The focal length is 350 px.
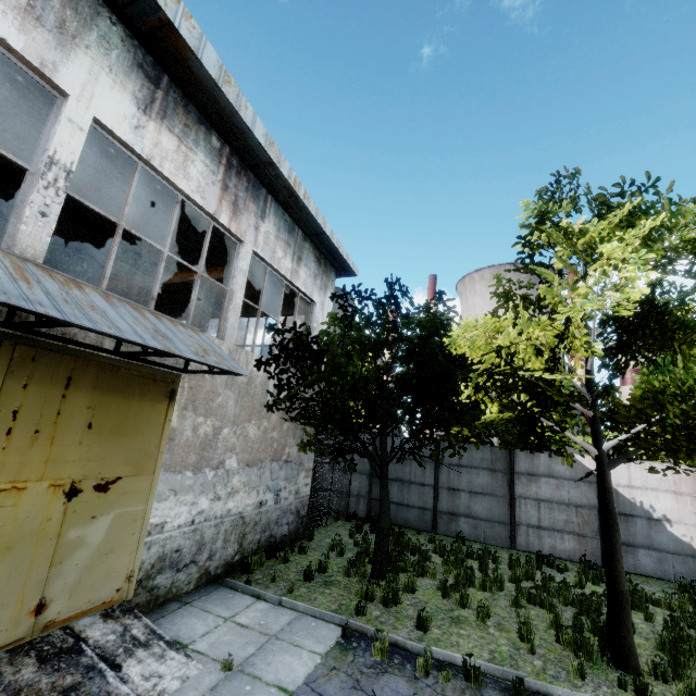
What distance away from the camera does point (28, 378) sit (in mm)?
4723

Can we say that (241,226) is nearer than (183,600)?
No

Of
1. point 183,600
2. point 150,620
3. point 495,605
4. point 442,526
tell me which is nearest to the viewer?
point 150,620

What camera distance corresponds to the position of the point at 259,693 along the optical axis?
15.7 ft

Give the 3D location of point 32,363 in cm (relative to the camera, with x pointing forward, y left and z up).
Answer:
(475, 432, -22)

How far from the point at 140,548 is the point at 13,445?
293cm

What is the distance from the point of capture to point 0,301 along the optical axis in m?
3.32

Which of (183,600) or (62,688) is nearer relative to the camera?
(62,688)

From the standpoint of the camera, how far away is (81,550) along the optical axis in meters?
5.33

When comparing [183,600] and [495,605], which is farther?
[495,605]

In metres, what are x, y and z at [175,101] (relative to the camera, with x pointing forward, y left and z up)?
(6.93, 3.43, 4.90)

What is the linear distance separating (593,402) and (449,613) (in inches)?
215

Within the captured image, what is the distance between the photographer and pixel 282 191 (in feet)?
32.4

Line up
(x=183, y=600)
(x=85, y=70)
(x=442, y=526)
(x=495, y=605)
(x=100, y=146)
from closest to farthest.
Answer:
1. (x=85, y=70)
2. (x=183, y=600)
3. (x=495, y=605)
4. (x=100, y=146)
5. (x=442, y=526)

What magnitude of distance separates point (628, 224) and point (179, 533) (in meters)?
11.4

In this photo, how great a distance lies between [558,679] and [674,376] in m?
5.77

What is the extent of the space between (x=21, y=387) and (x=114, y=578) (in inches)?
139

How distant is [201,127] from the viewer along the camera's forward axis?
24.8 feet

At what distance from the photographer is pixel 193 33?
21.0ft

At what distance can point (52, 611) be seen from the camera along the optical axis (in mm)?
4988

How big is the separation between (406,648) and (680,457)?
597cm

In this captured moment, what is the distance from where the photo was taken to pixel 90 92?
17.9ft

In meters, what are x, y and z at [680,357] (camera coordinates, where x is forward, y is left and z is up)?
(6.41, -6.12, -0.17)
